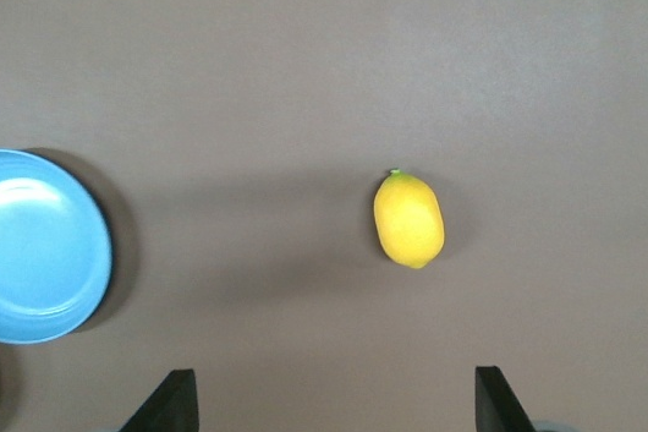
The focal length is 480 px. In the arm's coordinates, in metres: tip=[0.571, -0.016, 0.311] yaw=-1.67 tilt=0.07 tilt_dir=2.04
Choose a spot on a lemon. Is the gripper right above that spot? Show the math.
Lemon: at (407, 214)
Going straight down, the gripper lands at: (372, 214)
Gap right in the image ≈ 0.032 m
Gap up in the image ≈ 0.011 m
Image right, in the arm's axes = (cos(yaw), sin(yaw)) = (cos(-1.67), sin(-1.67)) = (-0.099, -0.995)
Image up, in the arm's axes = (-sin(yaw), cos(yaw)) = (0.995, -0.099)
Move = gap right × image right + gap up × image up = 0.032 × (-0.099, -0.995) + 0.011 × (0.995, -0.099) = (0.008, -0.033) m
New position = tip + move = (0.571, -0.016) + (0.008, -0.033) = (0.579, -0.049) m
Distance to move = √(0.008² + (-0.033)²) = 0.034 m
Lined up (within 0.02 m)? 0.034 ≥ 0.02, so no
